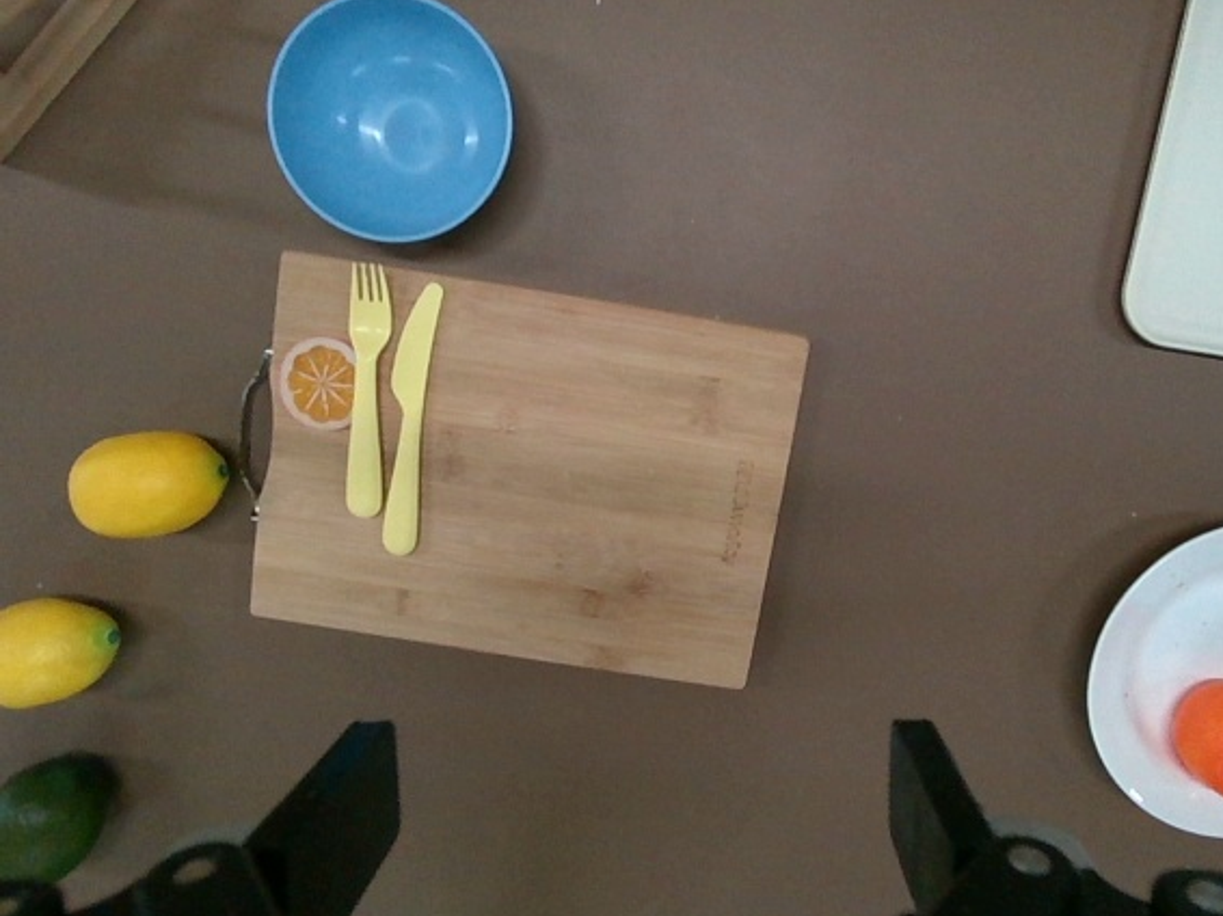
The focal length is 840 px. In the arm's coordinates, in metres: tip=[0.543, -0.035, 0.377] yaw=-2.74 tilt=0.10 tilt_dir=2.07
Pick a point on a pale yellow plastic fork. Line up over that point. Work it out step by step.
Pale yellow plastic fork: at (372, 316)
Where the gripper would land: (676, 412)
Offset right in the picture ≈ -0.183 m
Offset up in the picture ≈ 0.065 m
Picture right, in the arm's axes = (cos(yaw), sin(yaw)) = (cos(-2.74), sin(-2.74)) = (-0.920, -0.391)
Picture up, in the arm's axes = (-sin(yaw), cos(yaw)) = (0.391, -0.920)
Move = offset right × picture right + offset up × picture up = -0.183 × (-0.920, -0.391) + 0.065 × (0.391, -0.920) = (0.194, 0.012) m
Goal = tip + move = (0.543, -0.035) + (0.194, 0.012) = (0.737, -0.023) m
Distance to move = √(0.194² + 0.012²) = 0.194 m
Lined up before moving (within 0.02 m)? 0.194 ≥ 0.02, so no
